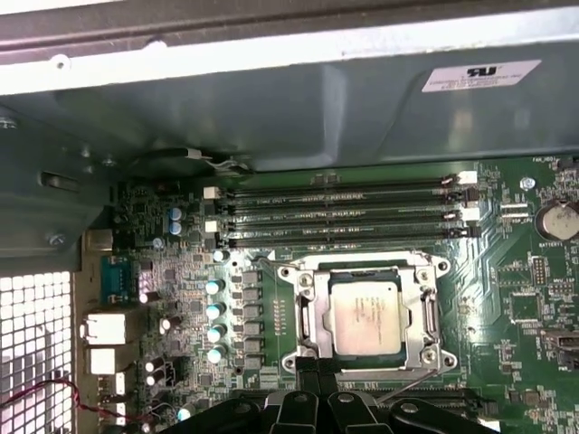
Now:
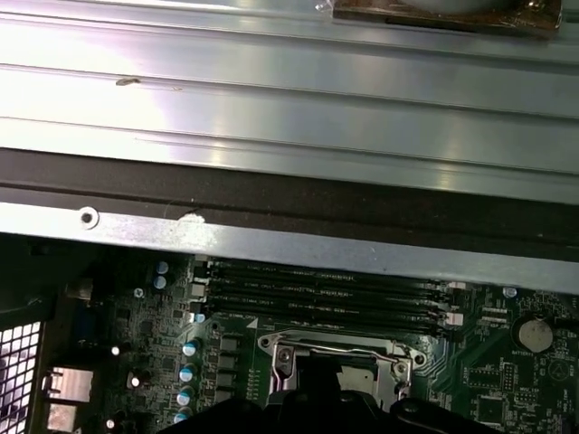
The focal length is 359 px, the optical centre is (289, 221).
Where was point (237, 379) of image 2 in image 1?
[263, 311]
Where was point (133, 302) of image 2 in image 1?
[154, 253]
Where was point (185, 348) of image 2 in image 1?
[209, 287]
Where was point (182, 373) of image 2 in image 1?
[209, 311]
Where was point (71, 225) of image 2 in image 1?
[48, 75]
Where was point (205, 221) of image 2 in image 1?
[168, 46]
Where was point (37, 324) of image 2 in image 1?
[66, 273]
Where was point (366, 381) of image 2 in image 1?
[390, 292]
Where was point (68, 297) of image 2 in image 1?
[92, 250]
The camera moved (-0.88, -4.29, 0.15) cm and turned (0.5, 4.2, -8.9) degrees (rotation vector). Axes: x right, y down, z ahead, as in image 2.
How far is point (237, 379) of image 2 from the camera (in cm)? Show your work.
In image 1: (263, 311)
Lens distortion: small
With the camera's turn undone = (263, 311) rotated by (-0.5, -4.2, 8.9) degrees = (222, 308)
Parallax in y = 308 - 379 = -71 px
Pixels from centre = 308 - 221 = 87 px
Depth = (focal length · move down - pixels from centre · move ahead) / parallax = (359 · (-4.29) - 87 · 0.15) / (-71) = (-1540.11 - 13.05) / (-71) = -1553.16 / (-71) = 21.9 cm
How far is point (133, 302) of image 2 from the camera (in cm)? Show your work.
In image 1: (154, 253)
Lens distortion: small
With the camera's turn undone = (154, 253) rotated by (-0.5, -4.2, 8.9) degrees = (119, 233)
Parallax in y = 233 - 302 = -69 px
Pixels from centre = 233 - 221 = 12 px
Depth = (focal length · move down - pixels from centre · move ahead) / parallax = (359 · (-4.29) - 12 · 0.15) / (-69) = (-1540.11 - 1.8) / (-69) = -1541.91 / (-69) = 22.3 cm
